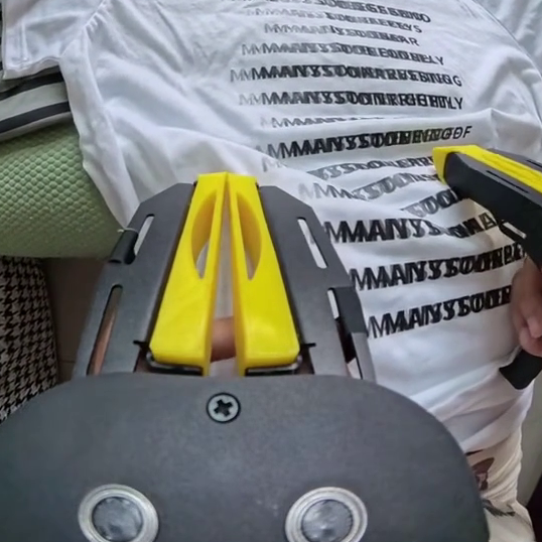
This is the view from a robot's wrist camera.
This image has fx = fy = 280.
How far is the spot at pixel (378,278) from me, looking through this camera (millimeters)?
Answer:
The spot at pixel (378,278) sits about 169 mm away.
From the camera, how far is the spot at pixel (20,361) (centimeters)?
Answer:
42.9 cm from the camera.
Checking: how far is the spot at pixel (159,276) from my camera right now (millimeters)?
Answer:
77 mm.
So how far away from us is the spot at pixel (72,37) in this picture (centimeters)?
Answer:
Maybe 14.7 cm.
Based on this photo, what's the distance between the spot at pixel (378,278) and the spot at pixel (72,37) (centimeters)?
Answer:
That's roughly 31.5 cm.
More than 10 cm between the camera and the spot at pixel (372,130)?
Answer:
Yes.
